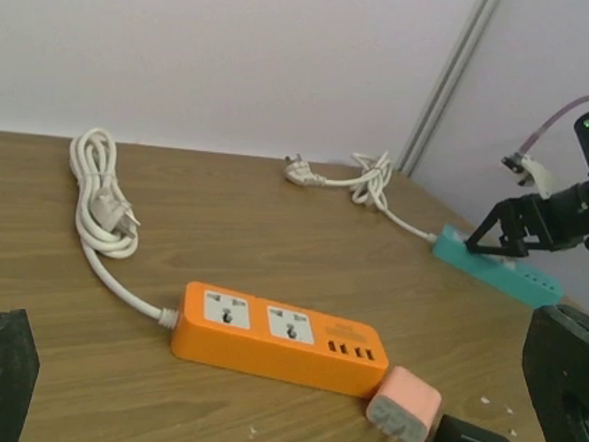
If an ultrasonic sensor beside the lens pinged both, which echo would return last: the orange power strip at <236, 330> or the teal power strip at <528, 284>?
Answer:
the teal power strip
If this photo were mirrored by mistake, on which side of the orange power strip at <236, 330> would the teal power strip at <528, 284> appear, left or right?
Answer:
left
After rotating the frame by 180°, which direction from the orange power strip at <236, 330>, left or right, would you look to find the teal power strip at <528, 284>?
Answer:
left
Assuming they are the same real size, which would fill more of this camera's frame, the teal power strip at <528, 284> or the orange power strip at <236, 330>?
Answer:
the orange power strip
